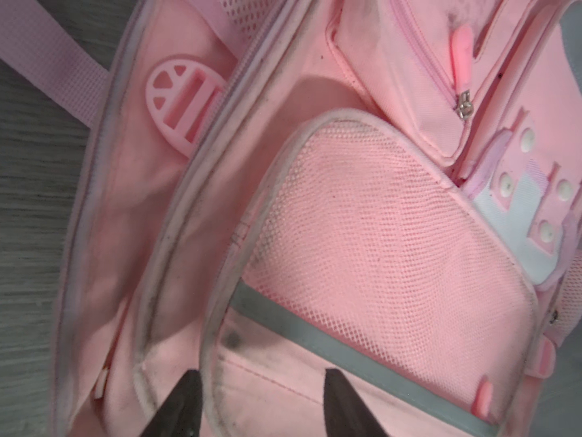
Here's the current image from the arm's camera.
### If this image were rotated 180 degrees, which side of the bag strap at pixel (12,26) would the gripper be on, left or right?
Left.

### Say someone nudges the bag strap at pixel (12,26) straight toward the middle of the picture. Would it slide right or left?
Right.

